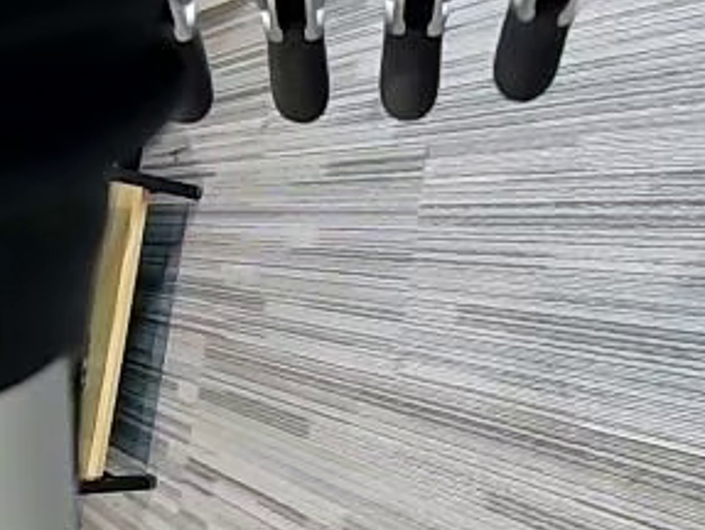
Q1. camera to the surface at x=276, y=401 distance pls
Answer in a sentence.
A1. That's 1018 mm.

Q2. Between the surface at x=357, y=234 and the surface at x=180, y=442, how much farther out is the latter? Answer in a sentence.
A2. The gap is 190 mm.

Q3. Which lies at a shorter distance from the camera: the surface at x=151, y=293 or the surface at x=357, y=222? Answer in a sentence.
A3. That would be the surface at x=357, y=222.

Q4. How far is the surface at x=536, y=249 to the surface at x=676, y=101? Answer in a sentence.
A4. The distance is about 179 mm.

Q5. Where along the depth axis is the surface at x=536, y=249, counting from the camera? Tell me briefly.
A5. 791 mm or so.

Q6. What distance separates the surface at x=676, y=101 from the camera? Tell me briefly.
A6. Close to 715 mm.

